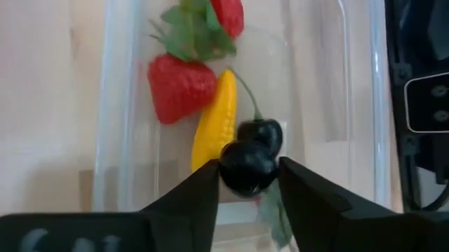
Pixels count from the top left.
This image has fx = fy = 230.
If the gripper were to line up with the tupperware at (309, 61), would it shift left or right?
right

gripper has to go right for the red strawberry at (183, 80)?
nope

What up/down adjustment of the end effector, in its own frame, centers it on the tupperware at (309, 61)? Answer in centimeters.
4.5 up

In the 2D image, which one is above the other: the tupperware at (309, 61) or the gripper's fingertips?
the tupperware at (309, 61)

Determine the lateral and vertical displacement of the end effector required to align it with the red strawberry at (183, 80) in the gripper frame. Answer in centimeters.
3.1 left, 4.0 up

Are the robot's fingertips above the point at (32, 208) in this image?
yep

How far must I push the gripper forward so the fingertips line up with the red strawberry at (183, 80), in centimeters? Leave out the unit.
1.2

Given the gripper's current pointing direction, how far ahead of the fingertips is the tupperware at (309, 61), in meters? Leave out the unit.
0.076

